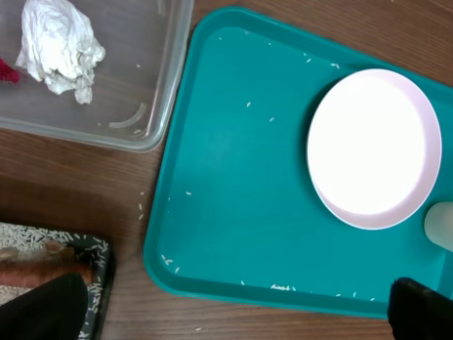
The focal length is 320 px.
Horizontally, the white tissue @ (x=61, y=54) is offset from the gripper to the left.
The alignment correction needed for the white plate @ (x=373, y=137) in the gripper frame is 0.162 m right and 0.053 m down.
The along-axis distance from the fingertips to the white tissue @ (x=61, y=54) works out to 0.203 m.
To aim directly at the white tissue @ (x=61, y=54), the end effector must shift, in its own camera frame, up.
